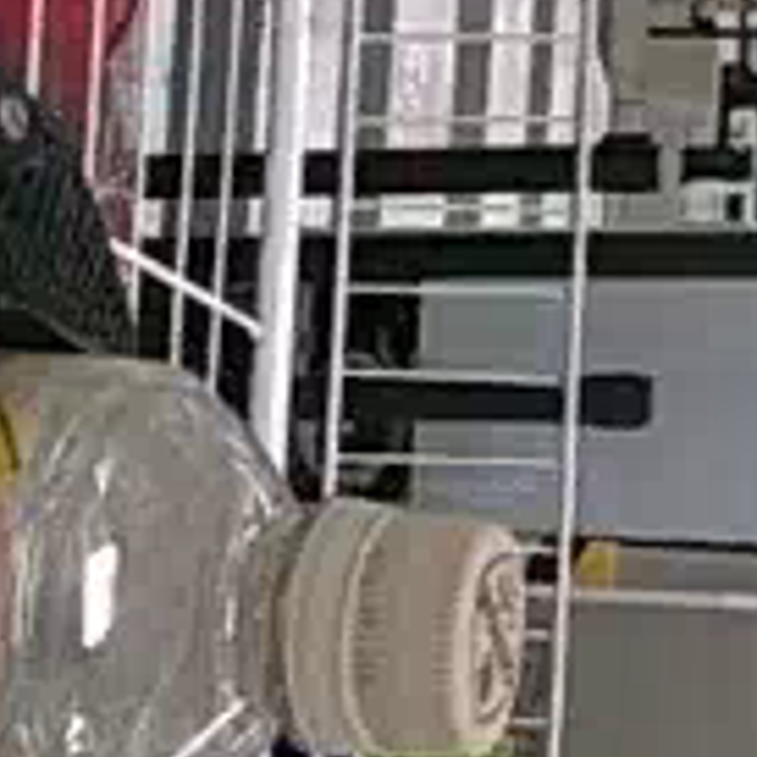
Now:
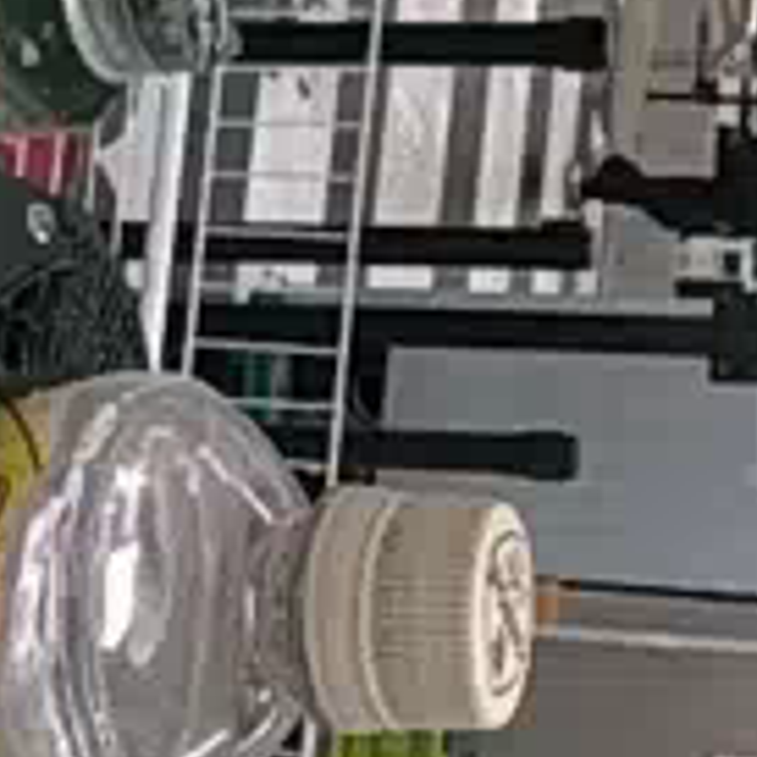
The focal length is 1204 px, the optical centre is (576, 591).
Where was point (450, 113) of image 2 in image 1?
[458, 44]
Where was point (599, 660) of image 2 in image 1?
[665, 624]
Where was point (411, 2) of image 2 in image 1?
out of view
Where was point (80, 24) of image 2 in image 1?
out of view
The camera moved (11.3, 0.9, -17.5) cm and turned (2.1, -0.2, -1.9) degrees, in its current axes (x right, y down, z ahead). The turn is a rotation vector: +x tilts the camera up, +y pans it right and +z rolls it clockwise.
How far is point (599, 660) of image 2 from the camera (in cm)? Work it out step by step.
In image 1: (665, 624)
Lens distortion: small
Without the rotation = (665, 624) rotated by (-2.1, 0.2, 1.9) degrees = (668, 671)
Shift in x = 668 − 599 = 69 px
Pixels from centre = 668 − 576 = 92 px
Depth = (focal length × move right − pixels from centre × move ahead) / shift = (1204 × 11.3 − 92 × (-17.5)) / 69 = (13605.2 − (-1610)) / 69 = 15215.2 / 69 = 220.5 cm
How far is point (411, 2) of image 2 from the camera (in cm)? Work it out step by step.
In image 1: out of view, so can't triangulate
Depth ≈ 338.7 cm
